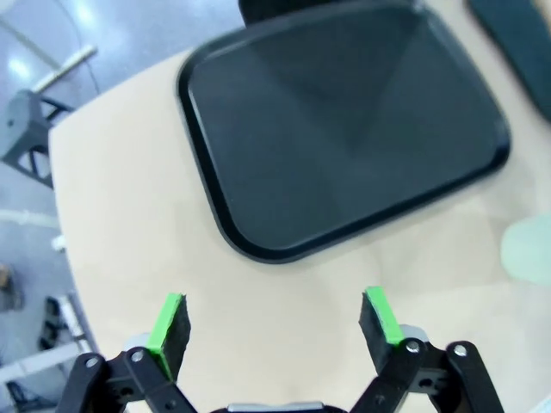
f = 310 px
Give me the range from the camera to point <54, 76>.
135.0 cm
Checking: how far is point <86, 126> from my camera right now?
33.4 cm
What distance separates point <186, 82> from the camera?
32.1 cm
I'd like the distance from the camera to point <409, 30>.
31.5 cm
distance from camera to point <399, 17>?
31.8 cm
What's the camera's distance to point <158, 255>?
30.5 cm
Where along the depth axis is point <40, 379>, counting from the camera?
116.5 cm
